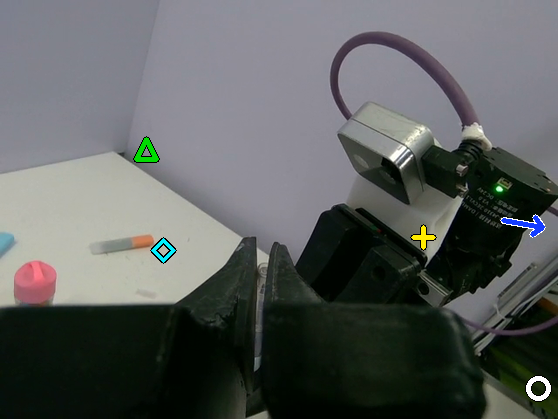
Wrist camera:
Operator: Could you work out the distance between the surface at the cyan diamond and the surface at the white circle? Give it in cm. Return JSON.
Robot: {"value_cm": 265.2}
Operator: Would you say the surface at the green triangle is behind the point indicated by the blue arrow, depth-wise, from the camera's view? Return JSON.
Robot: {"value": true}
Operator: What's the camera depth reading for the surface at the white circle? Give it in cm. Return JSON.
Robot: {"value_cm": 219.8}
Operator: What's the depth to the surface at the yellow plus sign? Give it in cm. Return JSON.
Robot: {"value_cm": 16.9}
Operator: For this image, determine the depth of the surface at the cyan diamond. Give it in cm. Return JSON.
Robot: {"value_cm": 70.3}
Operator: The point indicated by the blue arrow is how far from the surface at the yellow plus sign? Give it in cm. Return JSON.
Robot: {"value_cm": 61.7}
